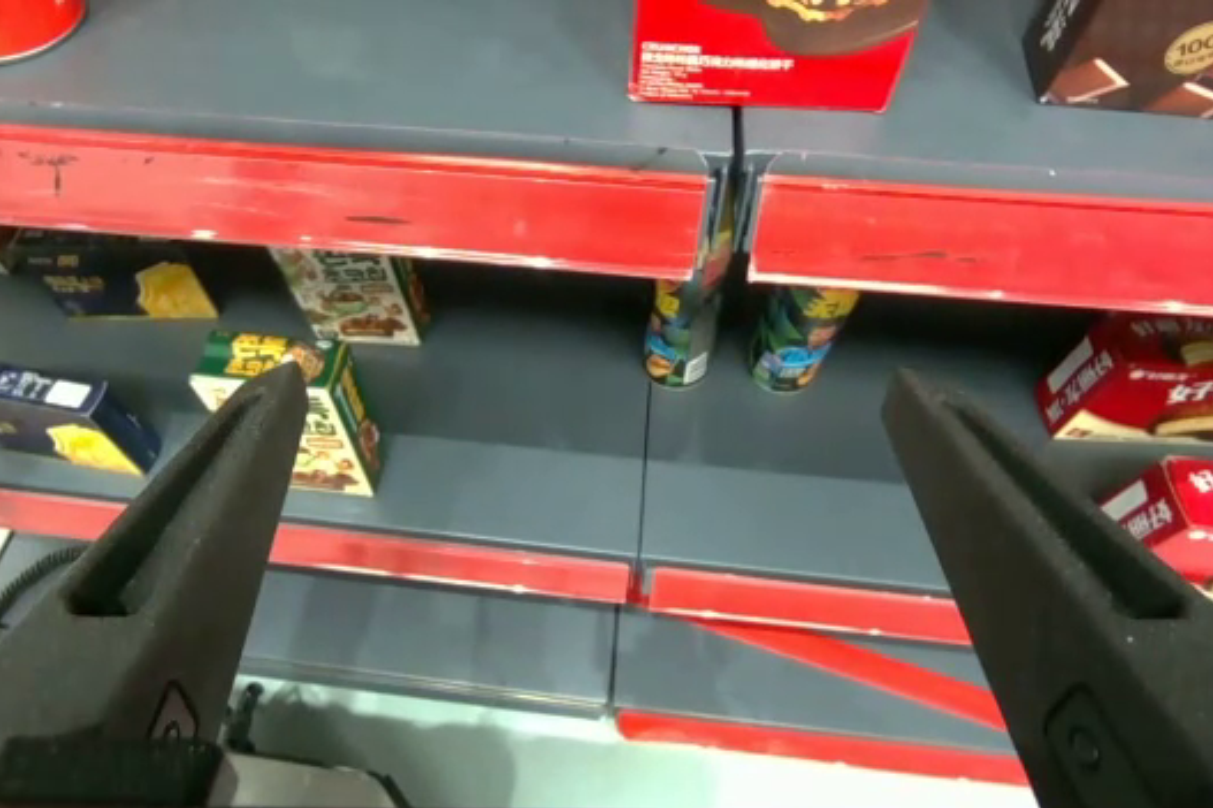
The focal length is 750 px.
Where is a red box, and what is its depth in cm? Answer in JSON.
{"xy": [737, 54], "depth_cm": 28.8}
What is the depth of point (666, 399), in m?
0.72
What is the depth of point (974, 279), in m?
0.32
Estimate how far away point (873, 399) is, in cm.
71.3
